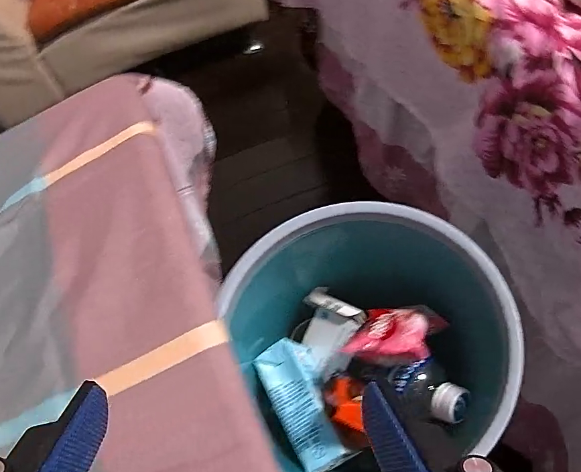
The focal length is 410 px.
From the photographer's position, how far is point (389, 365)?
1.088 ft

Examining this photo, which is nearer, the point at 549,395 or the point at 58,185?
the point at 58,185

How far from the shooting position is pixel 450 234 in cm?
31.1

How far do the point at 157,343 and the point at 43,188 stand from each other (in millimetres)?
201

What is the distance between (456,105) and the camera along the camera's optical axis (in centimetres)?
38.1

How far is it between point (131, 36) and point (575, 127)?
1.066 metres

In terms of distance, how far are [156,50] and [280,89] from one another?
1.230ft

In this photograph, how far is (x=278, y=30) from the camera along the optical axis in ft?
4.347

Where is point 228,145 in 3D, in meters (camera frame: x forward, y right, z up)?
(1.066, -0.158, 0.242)

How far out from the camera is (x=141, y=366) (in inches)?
9.01

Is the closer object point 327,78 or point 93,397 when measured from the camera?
point 93,397

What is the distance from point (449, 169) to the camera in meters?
0.398

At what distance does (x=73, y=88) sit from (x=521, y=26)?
1.125 metres

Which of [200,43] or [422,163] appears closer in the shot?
[422,163]

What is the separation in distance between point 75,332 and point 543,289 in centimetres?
38.6

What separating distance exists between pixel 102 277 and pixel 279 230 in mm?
142

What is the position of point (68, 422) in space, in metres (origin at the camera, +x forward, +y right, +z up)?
(0.079, -0.051, -0.043)

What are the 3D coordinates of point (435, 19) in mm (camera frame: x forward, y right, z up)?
(352, 149, 215)

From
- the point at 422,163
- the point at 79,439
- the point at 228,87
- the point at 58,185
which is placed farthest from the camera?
the point at 228,87

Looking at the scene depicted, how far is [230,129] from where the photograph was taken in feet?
3.595

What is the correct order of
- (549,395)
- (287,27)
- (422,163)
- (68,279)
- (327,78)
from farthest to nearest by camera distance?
(287,27) > (327,78) > (422,163) > (549,395) > (68,279)

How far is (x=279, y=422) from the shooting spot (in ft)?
1.117

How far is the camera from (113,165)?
324 millimetres
